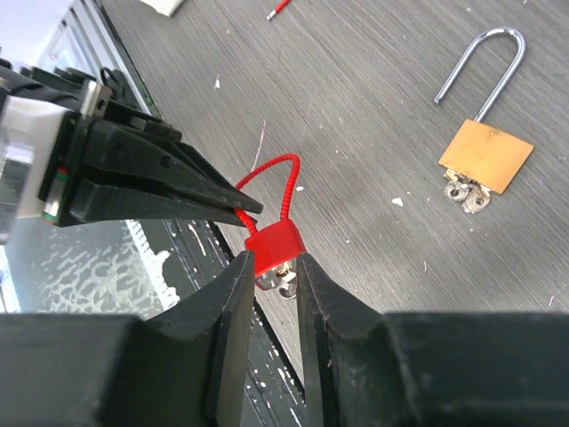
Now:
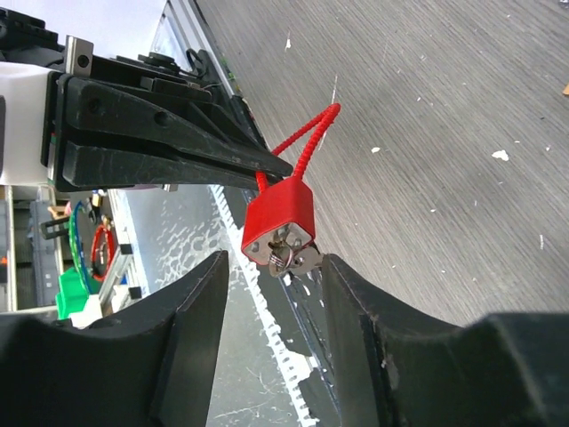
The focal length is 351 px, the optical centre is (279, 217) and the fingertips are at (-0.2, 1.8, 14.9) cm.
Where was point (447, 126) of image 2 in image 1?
[359, 176]
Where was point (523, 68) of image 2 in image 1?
[412, 140]
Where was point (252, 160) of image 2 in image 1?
[236, 200]
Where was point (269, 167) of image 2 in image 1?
[248, 206]
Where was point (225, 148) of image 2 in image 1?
[215, 189]
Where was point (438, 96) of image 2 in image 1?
[352, 151]
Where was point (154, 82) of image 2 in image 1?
[147, 124]
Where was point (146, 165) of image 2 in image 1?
[145, 202]
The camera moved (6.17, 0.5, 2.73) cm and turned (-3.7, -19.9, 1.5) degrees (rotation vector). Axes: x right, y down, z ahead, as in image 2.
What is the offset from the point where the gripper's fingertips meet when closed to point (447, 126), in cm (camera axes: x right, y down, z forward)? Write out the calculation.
Match in image 1: (359, 176)
Lens distortion: small
Corrected for the turn = (359, 176) rotated by (3.7, 19.9, -1.5) degrees = (505, 140)
Shift in x = 505 − 447 = 58 px
Pixels from centre = 505 − 279 = 226 px
Depth = (focal length × move right − pixels from centre × move ahead) ÷ shift = (351 × 6.17 − 226 × 2.73) ÷ 58 = (2165.67 − 616.98) ÷ 58 = 1548.69 ÷ 58 = 26.7 cm
Right of the camera = (x − centre x) × depth ÷ focal length = (447 − 279) × 26.7 ÷ 351 = 12.8 cm
Down from the camera = (y − centre y) × depth ÷ focal length = (126 − 217) × 26.7 ÷ 351 = -6.9 cm
From the fingertips = (right, down, depth) − fingertips = (12.8, -6.9, 26.7) − (-0.2, 1.8, 14.9) = (13.0, -8.7, 11.8) cm
Would closing now pinch that exact spot? no
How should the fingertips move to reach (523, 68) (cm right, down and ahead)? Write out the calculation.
Match in image 1: (412, 140)
Lens distortion: small
Corrected for the turn = (412, 140) rotated by (3.7, 19.9, -1.5) degrees = (582, 88)
Shift in x = 582 − 523 = 59 px
Pixels from centre = 582 − 279 = 303 px
Depth = (focal length × move right − pixels from centre × move ahead) ÷ shift = (351 × 6.17 − 303 × 2.73) ÷ 59 = (2165.67 − 827.19) ÷ 59 = 1338.48 ÷ 59 = 22.7 cm
Right of the camera ≈ 16.0 cm
Down from the camera ≈ -9.8 cm
From the fingertips = (right, down, depth) − fingertips = (16.0, -9.8, 22.7) − (-0.2, 1.8, 14.9) = (16.2, -11.6, 7.8) cm
Would closing now pinch that exact spot? no
